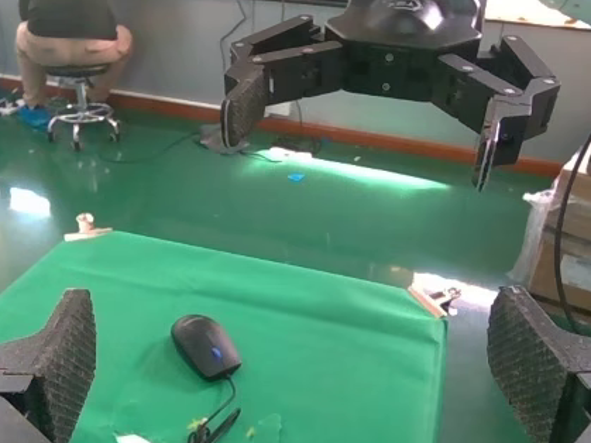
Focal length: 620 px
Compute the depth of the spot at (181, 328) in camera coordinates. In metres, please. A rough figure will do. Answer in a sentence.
The range from the camera to the spot at (181, 328) is 0.74 m.

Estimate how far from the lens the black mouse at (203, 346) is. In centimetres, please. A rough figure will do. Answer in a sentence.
The distance between the lens and the black mouse at (203, 346) is 72 cm.

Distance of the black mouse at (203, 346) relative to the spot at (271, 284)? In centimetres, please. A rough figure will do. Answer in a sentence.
The distance from the spot at (271, 284) to the black mouse at (203, 346) is 19 cm.

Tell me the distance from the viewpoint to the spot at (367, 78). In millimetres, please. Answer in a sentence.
The spot at (367, 78) is at a depth of 337 mm.

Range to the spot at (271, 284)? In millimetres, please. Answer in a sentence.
The spot at (271, 284) has a depth from the camera of 885 mm.

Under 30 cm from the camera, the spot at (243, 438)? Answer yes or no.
no

